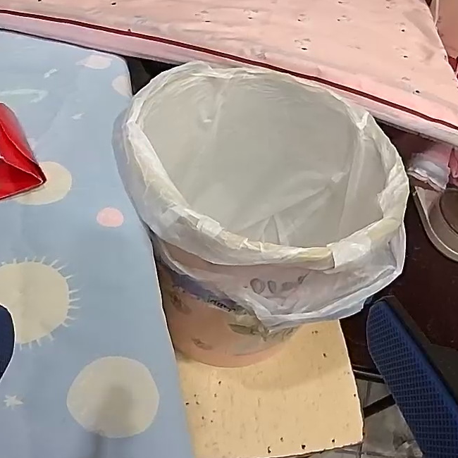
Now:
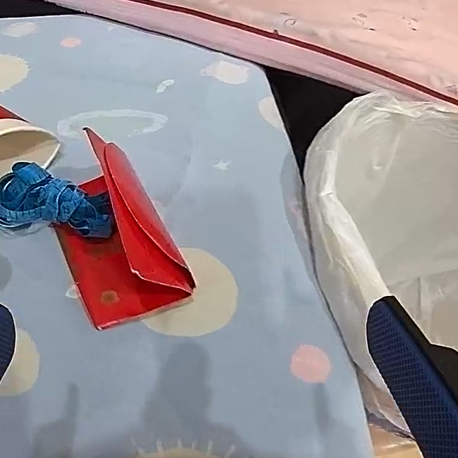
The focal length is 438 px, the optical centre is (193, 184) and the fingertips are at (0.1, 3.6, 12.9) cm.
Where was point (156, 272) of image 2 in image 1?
[23, 170]
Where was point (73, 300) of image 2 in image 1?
out of view
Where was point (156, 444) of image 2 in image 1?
[13, 260]
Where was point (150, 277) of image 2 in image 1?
[18, 173]
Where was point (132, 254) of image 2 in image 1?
[9, 161]
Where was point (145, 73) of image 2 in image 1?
[39, 66]
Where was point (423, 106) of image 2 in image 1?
[236, 70]
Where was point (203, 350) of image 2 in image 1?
[48, 211]
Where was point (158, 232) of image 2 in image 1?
[25, 149]
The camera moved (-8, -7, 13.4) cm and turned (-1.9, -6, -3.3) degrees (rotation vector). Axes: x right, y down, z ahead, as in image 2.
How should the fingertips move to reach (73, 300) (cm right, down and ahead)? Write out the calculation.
Same point in image 1: out of view, so can't triangulate
Depth ≈ 19.9 cm
Right of the camera ≈ -5.7 cm
Down from the camera ≈ 5.5 cm
Offset = (right, down, depth) − fingertips = (-5.7, 5.5, 19.9) − (0.1, 3.6, 12.9) = (-5.8, 1.9, 7.0) cm
Would closing now pinch that exact spot? no
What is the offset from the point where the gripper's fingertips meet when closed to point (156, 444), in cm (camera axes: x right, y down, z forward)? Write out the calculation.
Same point in image 1: (13, 260)
Lens distortion: too large to triangulate
Depth ≈ 15.5 cm
Right of the camera ≈ -1.5 cm
Down from the camera ≈ 10.5 cm
Offset = (right, down, depth) − fingertips = (-1.5, 10.5, 15.5) − (0.1, 3.6, 12.9) = (-1.6, 6.9, 2.6) cm
Would closing now pinch that exact spot? no
